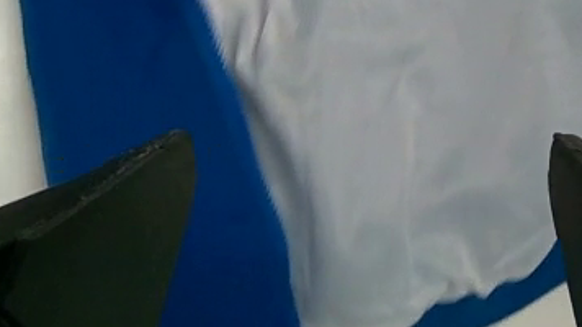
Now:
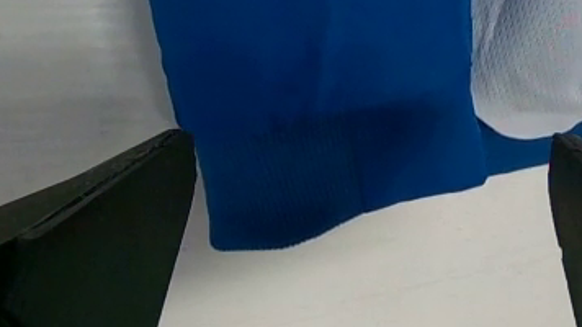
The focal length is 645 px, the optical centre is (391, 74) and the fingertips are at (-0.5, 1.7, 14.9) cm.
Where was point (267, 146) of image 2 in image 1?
out of view
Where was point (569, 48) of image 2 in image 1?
[363, 279]
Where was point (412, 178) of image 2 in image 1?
out of view
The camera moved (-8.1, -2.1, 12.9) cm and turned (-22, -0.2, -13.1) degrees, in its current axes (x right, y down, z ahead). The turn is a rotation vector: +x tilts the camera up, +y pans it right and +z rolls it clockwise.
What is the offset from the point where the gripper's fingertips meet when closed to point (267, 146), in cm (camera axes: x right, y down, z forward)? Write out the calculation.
In image 1: out of view, so can't triangulate
Depth by eye ~ 18.3 cm
Right of the camera = (x - centre x) * depth / focal length = (267 - 391) * 18.3 / 645 = -3.5 cm
Down from the camera = (y - centre y) * depth / focal length = (146 - 74) * 18.3 / 645 = 2.0 cm
From the fingertips = (right, down, depth) - fingertips = (-3.5, 2.0, 18.3) - (-0.5, 1.7, 14.9) = (-3.0, 0.3, 3.4) cm
Between the fingers? no
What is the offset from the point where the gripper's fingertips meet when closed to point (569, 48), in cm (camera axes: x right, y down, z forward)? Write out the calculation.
In image 1: (363, 279)
Lens distortion: small
With the camera's turn undone = (363, 279) rotated by (22, 0.2, 13.1) degrees = (350, 16)
Parallax in x = 350 - 569 = -219 px
Pixels from centre = 350 - 391 = -41 px
Depth = (focal length * move right - pixels from centre * move ahead) / parallax = (645 * (-8.1) - (-41) * 12.9) / (-219) = (-5224.5 - (-528.9)) / (-219) = -4695.6 / (-219) = 21.4 cm
Right of the camera = (x - centre x) * depth / focal length = (569 - 391) * 21.4 / 645 = 5.9 cm
Down from the camera = (y - centre y) * depth / focal length = (48 - 74) * 21.4 / 645 = -0.9 cm
From the fingertips = (right, down, depth) - fingertips = (5.9, -0.9, 21.4) - (-0.5, 1.7, 14.9) = (6.4, -2.6, 6.5) cm
Between the fingers? no
